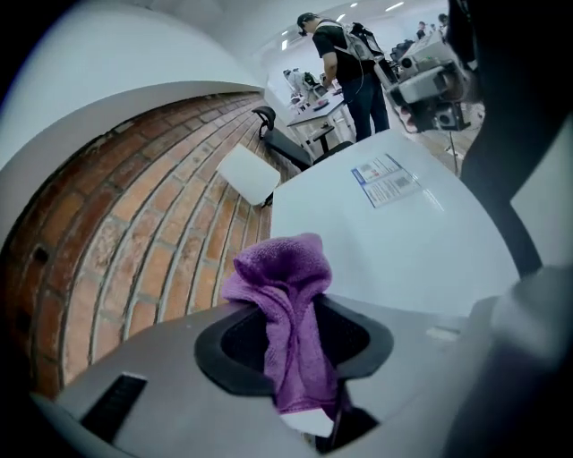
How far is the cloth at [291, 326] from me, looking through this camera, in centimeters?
8.3 centimeters.
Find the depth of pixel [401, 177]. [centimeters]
14.5 centimeters.
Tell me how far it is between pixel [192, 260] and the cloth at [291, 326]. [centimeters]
30.5 centimeters.
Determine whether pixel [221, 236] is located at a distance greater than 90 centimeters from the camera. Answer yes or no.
No.
